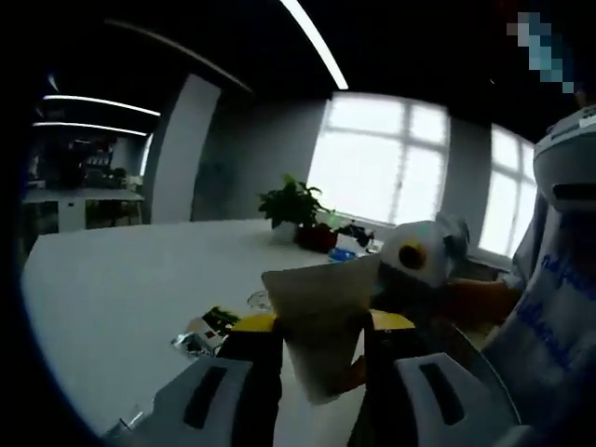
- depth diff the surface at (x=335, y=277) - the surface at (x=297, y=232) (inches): -40.2
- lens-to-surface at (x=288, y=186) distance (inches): 42.5
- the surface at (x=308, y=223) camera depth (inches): 42.9
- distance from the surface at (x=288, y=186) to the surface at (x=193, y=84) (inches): 90.2
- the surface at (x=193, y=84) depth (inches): 65.7
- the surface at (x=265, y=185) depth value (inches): 103.3
